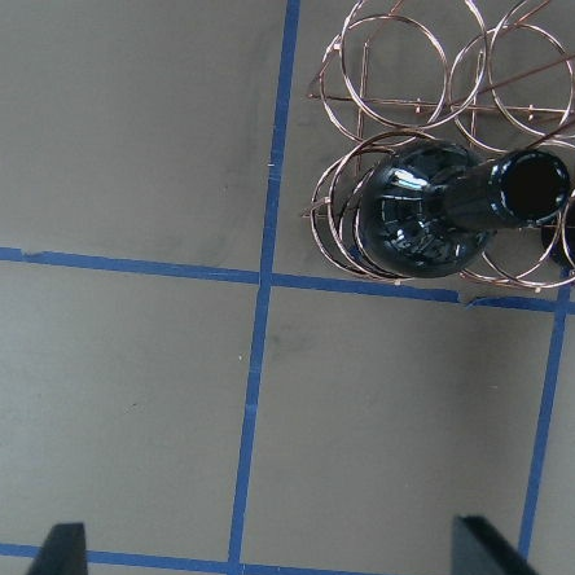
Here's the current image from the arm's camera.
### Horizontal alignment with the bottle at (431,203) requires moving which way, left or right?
right

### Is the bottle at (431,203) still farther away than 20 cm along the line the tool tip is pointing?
no

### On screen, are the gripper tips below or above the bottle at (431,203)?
below

